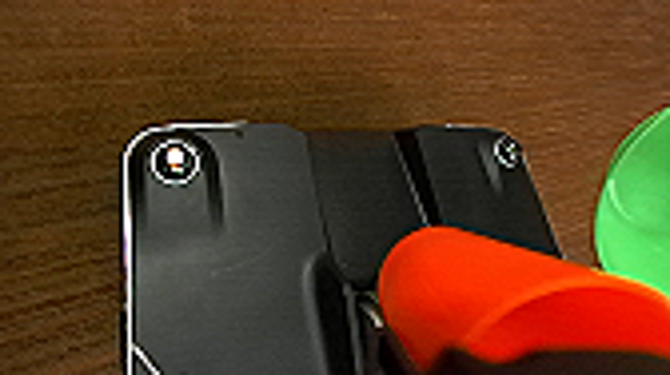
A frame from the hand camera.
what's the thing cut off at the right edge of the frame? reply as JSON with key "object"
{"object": "smooth green rounded object"}
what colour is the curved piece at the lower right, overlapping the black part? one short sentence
It's bright orange-red.
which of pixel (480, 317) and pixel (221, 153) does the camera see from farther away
pixel (221, 153)
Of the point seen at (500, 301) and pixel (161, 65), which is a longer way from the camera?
pixel (161, 65)
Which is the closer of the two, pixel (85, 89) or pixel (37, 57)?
pixel (85, 89)
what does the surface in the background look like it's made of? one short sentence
It looks like brown wood with visible grain.
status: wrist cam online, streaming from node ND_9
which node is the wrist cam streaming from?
node ND_9
